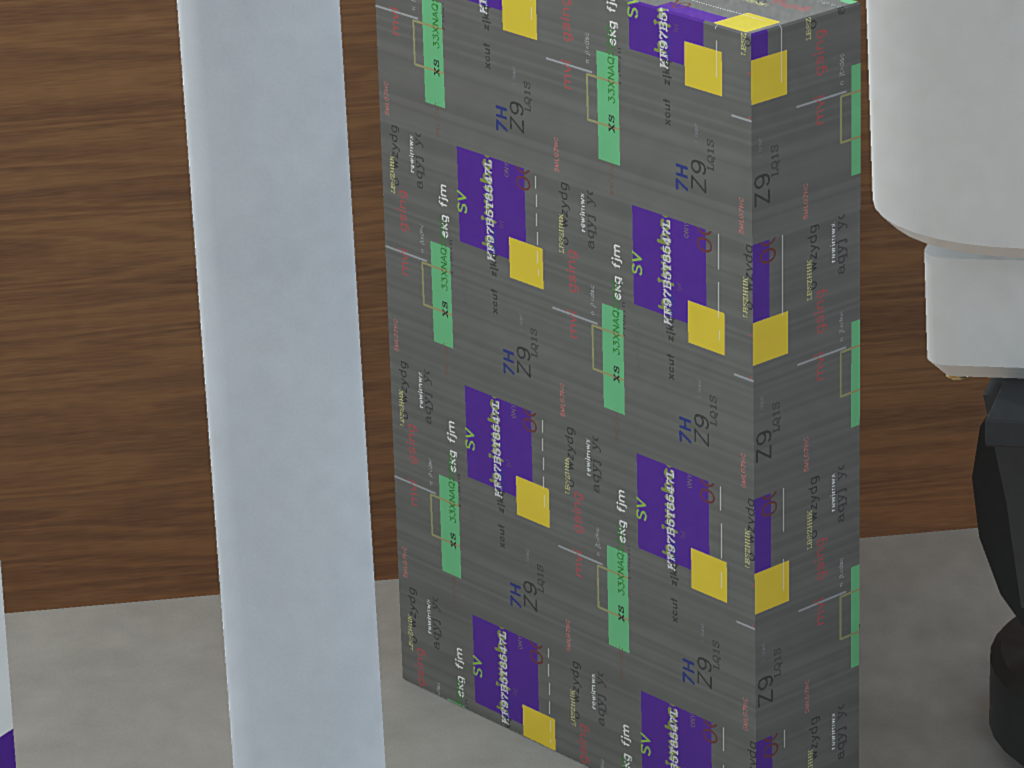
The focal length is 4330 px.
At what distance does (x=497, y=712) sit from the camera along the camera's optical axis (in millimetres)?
1687

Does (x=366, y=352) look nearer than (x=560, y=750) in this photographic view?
No

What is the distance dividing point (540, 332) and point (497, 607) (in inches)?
4.91

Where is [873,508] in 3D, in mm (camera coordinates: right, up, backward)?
(161, -55, -1927)

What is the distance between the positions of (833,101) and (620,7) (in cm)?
8.2

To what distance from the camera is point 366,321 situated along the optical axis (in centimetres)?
185.8

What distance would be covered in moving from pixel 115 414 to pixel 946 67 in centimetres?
101.9

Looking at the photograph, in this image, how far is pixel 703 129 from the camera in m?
1.50

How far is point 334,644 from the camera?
4.004 ft

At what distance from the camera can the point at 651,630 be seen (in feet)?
5.25

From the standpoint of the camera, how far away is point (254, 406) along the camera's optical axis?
119.4cm

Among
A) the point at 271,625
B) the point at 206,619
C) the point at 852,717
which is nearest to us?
the point at 271,625

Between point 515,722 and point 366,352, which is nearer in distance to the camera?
point 515,722

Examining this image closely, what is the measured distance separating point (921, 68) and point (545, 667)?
2.624 ft

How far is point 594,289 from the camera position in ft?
5.16

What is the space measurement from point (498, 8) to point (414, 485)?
0.21 metres

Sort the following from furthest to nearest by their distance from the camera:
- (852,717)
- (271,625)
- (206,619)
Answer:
(206,619) → (852,717) → (271,625)

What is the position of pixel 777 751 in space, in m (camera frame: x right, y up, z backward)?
(0.097, -0.134, -1.581)

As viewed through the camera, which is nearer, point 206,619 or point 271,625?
point 271,625

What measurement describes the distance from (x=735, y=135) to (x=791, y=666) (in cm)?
20.6

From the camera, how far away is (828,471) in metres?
1.56

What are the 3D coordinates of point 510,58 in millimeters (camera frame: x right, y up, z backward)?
(-1, 118, -1574)

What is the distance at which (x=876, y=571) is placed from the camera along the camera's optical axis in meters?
1.81
